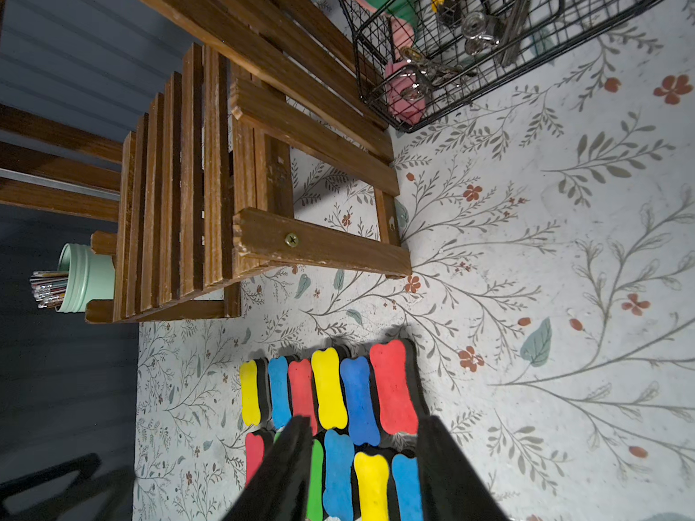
Between pixel (462, 39) and pixel (93, 353), the one that lies farther from the camera is pixel (93, 353).
Between pixel (483, 367) and pixel (449, 439), the one that lies farther from the camera is pixel (483, 367).
Between pixel (459, 90) and pixel (633, 104), the one that lies farther from the camera is pixel (459, 90).
